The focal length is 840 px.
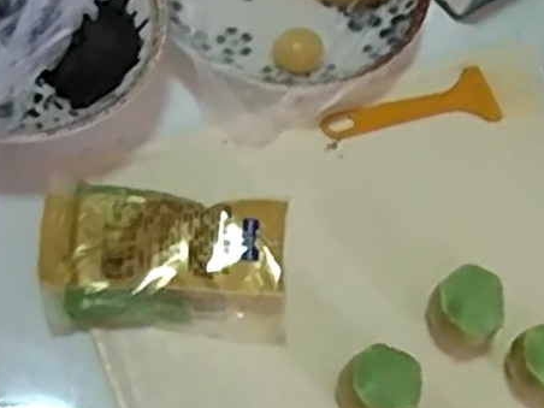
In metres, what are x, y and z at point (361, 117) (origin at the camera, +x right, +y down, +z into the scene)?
(0.056, -0.055, 0.562)

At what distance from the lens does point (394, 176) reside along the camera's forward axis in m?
0.55

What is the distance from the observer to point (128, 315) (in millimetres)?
461

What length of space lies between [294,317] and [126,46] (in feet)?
0.61

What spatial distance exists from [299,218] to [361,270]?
49 millimetres

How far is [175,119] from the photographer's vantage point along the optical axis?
20.81 inches

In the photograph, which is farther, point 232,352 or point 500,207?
point 500,207

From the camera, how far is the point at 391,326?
500 mm

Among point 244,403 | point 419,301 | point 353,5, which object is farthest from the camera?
point 353,5

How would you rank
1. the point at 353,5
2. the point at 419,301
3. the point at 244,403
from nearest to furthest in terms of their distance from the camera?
the point at 244,403, the point at 419,301, the point at 353,5

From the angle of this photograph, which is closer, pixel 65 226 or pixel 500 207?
pixel 65 226

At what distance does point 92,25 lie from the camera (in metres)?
0.48

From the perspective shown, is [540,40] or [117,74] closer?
[117,74]

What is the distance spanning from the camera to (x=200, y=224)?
47.6cm

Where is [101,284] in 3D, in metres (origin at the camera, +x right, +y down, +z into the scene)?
(-0.094, 0.044, 0.455)

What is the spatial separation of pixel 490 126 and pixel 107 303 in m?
0.28

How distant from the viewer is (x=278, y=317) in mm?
479

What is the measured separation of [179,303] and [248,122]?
0.13 metres

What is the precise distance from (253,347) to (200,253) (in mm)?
61

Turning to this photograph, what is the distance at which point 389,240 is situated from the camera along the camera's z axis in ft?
1.75

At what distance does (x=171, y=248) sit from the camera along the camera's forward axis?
1.535 feet

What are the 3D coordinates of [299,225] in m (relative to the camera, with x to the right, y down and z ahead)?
(0.015, 0.014, 0.518)

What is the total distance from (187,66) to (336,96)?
0.10 meters
